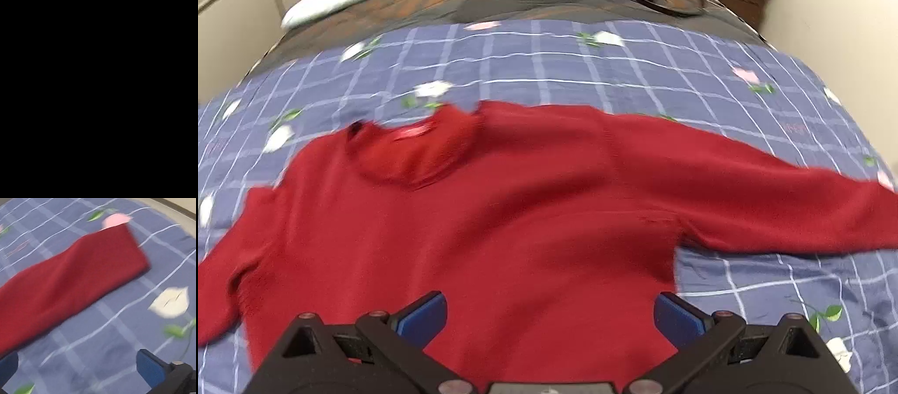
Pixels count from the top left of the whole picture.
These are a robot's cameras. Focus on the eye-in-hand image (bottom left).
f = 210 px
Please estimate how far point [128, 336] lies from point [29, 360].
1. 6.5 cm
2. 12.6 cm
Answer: 2
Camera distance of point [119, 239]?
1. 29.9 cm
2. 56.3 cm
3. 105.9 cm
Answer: 1
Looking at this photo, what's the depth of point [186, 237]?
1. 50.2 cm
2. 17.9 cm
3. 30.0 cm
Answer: 3
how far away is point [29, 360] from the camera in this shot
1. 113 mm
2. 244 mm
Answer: 2
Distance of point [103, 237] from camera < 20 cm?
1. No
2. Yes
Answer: 1
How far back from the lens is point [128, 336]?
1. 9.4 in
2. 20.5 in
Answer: 1
